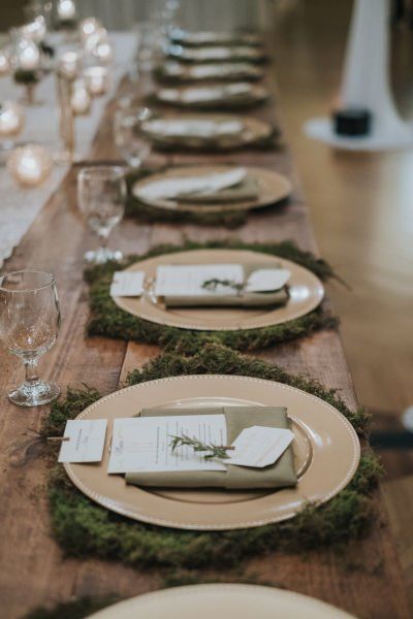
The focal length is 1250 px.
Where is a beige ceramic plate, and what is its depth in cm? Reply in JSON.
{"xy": [225, 507], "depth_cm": 136.5}
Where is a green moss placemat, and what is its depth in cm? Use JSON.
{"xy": [203, 546], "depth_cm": 130.8}
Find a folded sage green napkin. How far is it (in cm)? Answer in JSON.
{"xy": [232, 471], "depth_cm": 139.5}
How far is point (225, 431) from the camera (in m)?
1.471
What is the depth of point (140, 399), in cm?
156.4
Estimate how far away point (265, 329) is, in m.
1.764
